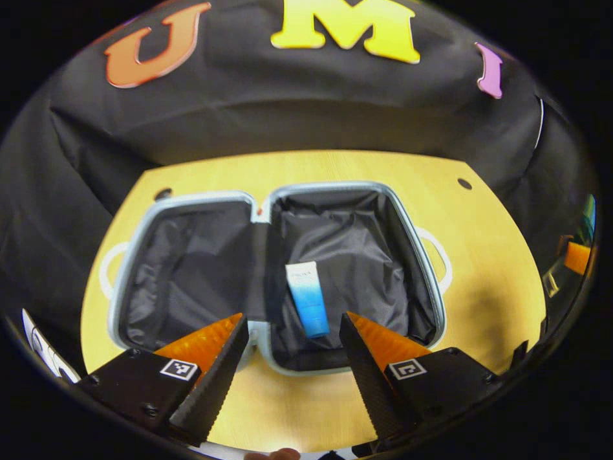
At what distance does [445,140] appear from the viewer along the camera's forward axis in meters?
0.480

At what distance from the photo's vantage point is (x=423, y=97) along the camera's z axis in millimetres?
357

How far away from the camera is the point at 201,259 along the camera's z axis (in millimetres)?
266

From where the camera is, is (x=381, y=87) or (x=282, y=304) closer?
(x=282, y=304)

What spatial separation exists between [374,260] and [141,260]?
37.1 centimetres

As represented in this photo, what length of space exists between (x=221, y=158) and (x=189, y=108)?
193 millimetres

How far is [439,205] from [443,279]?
22.0 centimetres

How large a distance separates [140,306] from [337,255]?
31.6 centimetres

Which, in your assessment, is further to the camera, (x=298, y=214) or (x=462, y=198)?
(x=462, y=198)

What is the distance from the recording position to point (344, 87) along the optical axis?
352 mm

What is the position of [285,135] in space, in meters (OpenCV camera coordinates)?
(-0.051, -0.272, 0.469)

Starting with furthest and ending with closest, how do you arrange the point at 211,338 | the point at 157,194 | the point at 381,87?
the point at 157,194
the point at 381,87
the point at 211,338

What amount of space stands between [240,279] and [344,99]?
0.471m

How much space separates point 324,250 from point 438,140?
547mm

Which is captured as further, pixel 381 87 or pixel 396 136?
pixel 396 136

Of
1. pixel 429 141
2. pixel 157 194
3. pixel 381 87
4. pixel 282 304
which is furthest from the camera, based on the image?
pixel 429 141

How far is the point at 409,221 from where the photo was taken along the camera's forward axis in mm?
283

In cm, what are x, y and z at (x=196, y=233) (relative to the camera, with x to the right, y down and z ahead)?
(-17.7, 0.5, 29.6)

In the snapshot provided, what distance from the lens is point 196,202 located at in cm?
31.7

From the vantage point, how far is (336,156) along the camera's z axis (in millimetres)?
523

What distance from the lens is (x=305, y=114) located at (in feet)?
1.360

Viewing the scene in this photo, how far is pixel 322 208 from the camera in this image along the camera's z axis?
1.203 feet

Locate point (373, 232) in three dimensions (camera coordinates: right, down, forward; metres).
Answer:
(0.114, 0.005, 0.337)
